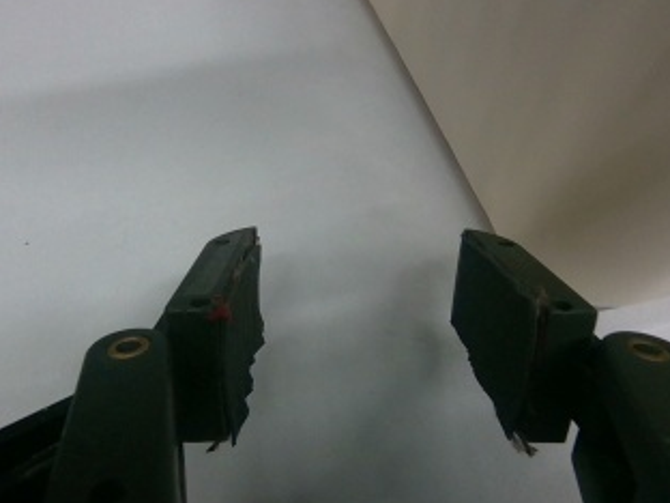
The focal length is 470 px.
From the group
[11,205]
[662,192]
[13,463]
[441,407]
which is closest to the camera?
[13,463]

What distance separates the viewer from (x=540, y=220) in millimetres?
114

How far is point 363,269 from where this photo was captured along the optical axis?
0.424ft

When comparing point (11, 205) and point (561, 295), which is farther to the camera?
point (11, 205)

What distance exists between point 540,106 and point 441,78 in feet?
0.154

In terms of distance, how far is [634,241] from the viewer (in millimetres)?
100

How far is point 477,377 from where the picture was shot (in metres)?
0.089

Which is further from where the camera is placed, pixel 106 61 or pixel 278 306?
pixel 106 61

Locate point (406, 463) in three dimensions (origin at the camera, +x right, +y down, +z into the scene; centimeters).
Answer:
(1.6, 4.7, 10.5)

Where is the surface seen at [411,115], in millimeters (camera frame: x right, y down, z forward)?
(26, -46, 160)

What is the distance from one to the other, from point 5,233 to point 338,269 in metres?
0.098

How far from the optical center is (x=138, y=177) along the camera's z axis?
0.144 metres

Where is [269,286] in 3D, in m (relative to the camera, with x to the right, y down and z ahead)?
(-0.018, 0.010, 0.126)

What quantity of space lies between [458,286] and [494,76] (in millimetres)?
56

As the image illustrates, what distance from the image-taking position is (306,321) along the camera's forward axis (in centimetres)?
12.1

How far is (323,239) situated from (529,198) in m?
0.055

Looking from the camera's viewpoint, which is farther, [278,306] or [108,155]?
[108,155]

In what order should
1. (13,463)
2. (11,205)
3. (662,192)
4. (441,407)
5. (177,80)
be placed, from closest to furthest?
1. (13,463)
2. (662,192)
3. (441,407)
4. (11,205)
5. (177,80)

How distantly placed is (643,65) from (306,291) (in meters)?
0.086

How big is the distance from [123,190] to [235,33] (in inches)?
3.27

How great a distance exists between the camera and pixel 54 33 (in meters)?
0.181

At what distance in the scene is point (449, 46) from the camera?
135 millimetres

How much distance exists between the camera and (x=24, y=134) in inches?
6.01
